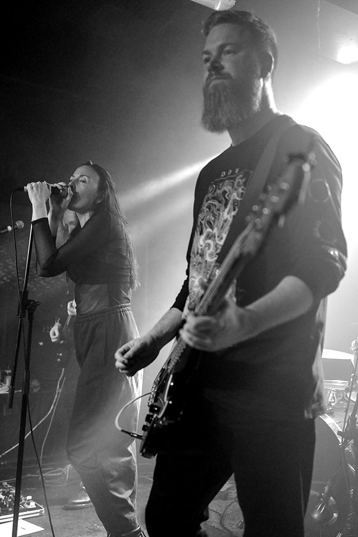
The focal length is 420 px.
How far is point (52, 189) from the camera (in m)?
1.594
